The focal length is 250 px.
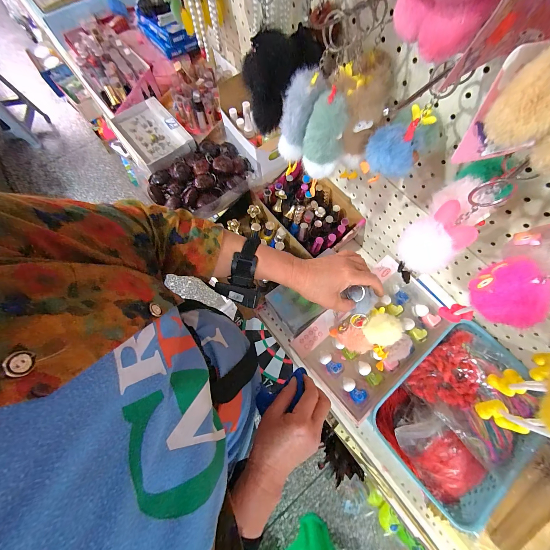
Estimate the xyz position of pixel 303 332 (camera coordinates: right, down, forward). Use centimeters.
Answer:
(5.3, 10.5, 45.2)

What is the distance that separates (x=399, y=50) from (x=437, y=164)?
0.145 meters

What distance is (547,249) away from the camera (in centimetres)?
21.3

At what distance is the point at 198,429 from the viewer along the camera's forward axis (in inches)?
9.10

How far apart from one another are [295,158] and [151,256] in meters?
0.237

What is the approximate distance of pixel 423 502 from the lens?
43.7 cm

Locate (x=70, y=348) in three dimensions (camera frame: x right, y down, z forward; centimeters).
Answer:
(-14.5, 5.3, 17.6)

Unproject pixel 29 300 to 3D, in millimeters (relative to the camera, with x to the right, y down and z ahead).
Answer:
(-169, 18, 171)

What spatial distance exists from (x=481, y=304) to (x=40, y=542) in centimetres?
34.9

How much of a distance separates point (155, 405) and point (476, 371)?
19.63 inches

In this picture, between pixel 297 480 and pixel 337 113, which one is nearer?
pixel 337 113

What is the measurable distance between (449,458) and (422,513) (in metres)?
0.135

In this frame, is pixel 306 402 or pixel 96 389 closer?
pixel 96 389

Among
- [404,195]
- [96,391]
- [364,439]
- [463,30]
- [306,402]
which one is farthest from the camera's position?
[364,439]

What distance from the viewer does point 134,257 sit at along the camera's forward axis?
288 mm

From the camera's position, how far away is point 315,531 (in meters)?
0.968

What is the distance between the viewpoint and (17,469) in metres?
0.138

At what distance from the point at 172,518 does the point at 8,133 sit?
2.359m

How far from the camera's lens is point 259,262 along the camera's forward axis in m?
0.361

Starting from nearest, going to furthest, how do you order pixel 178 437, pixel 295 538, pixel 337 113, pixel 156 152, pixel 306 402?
pixel 178 437 → pixel 337 113 → pixel 306 402 → pixel 156 152 → pixel 295 538

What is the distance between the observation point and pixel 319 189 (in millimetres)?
569

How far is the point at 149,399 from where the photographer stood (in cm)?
21.0
